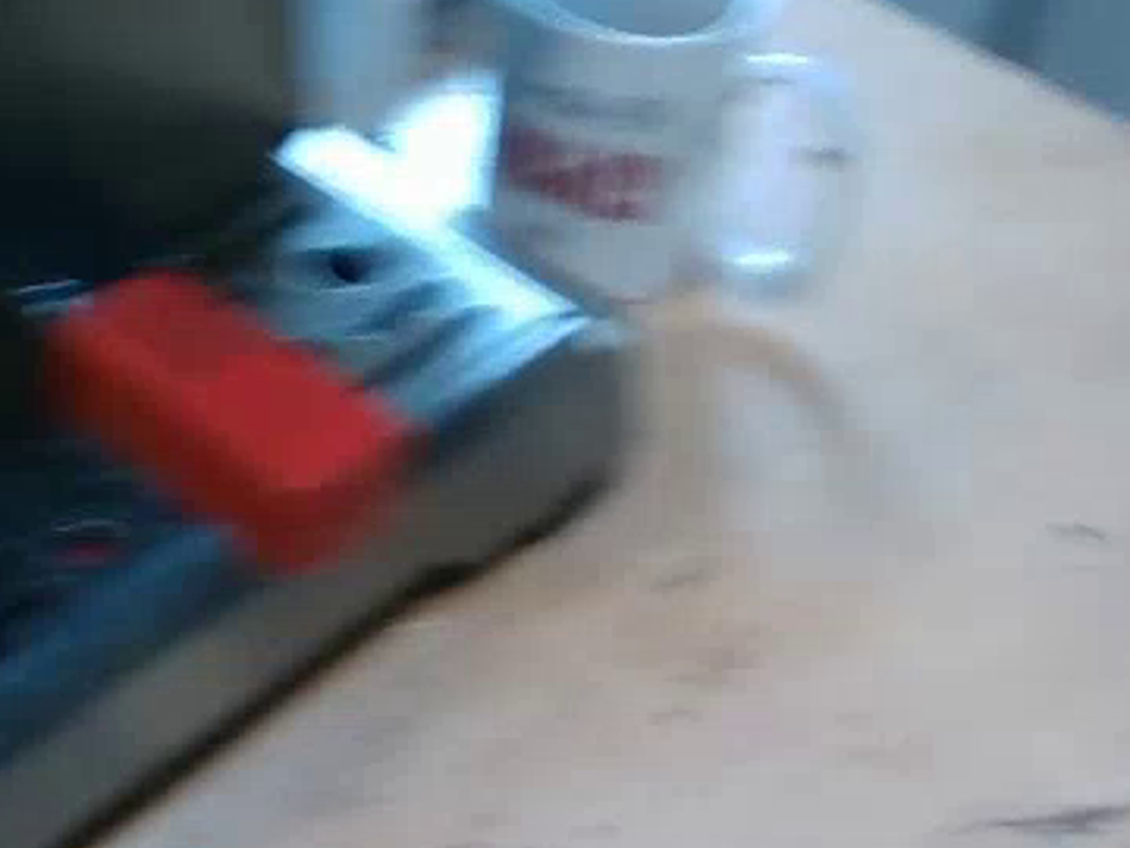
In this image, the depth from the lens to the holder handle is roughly 247mm.
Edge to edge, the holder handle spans 27mm.
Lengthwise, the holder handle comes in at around 51mm.
